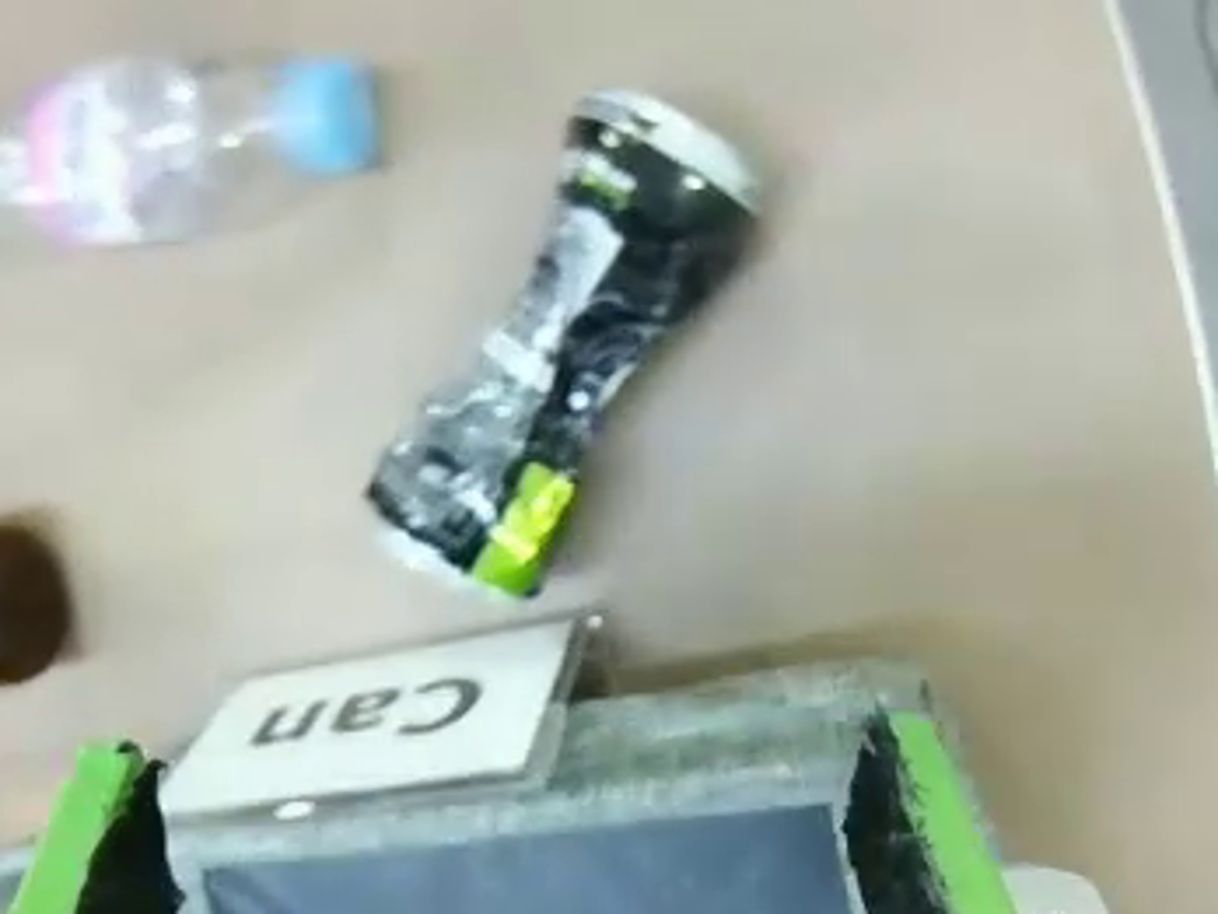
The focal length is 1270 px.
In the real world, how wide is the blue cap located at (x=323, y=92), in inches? Approximately 1.2 inches
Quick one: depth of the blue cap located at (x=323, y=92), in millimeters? Approximately 338 millimeters
